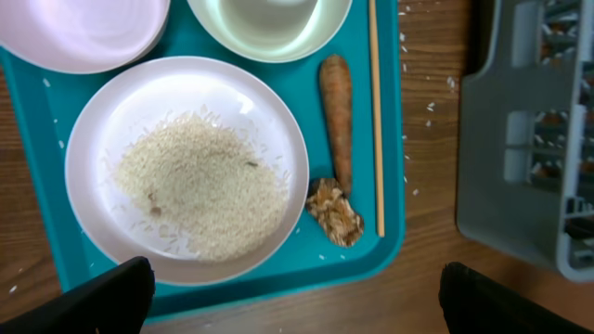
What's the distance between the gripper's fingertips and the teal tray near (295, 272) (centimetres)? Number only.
21.0
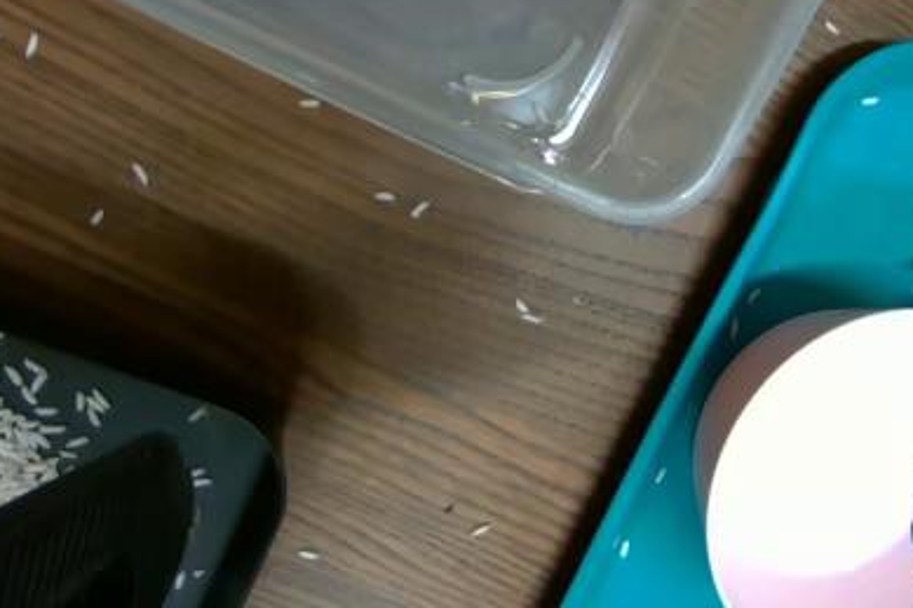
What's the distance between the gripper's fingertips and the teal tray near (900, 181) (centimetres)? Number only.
21.2
